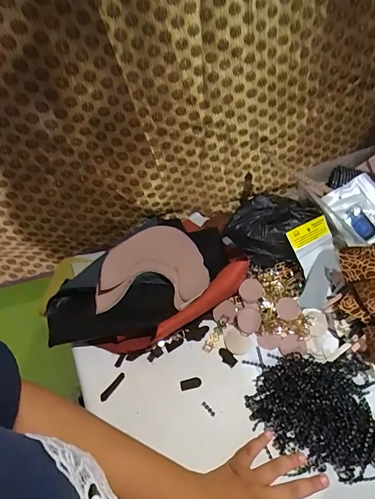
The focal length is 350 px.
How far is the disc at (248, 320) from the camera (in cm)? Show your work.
Endpoints: (249, 306), (249, 334)
Physical size ≈ 4.1 cm
Apparent size = 334 − 306 = 28 px
Depth = focal length × physical size / apparent size = 350 × 4.1 / 28 = 51.2 cm
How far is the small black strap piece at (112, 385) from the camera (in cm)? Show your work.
Endpoints: (124, 374), (100, 400)
Physical size ≈ 4.7 cm
Apparent size = √((124 − 100)² + (400 − 374)²) = 35 px
Depth = focal length × physical size / apparent size = 350 × 4.7 / 35 = 47.0 cm
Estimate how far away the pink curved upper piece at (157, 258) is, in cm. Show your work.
Endpoints: (98, 280), (209, 280)
Physical size ≈ 18.0 cm
Apparent size = 209 − 98 = 111 px
Depth = focal length × physical size / apparent size = 350 × 18.0 / 111 = 56.8 cm
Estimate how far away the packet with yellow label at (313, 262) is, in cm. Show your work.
Endpoints: (306, 222), (322, 309)
Physical size ≈ 13.3 cm
Apparent size = √((322 − 306)² + (309 − 222)²) = 88 px
Depth = focal length × physical size / apparent size = 350 × 13.3 / 88 = 52.9 cm
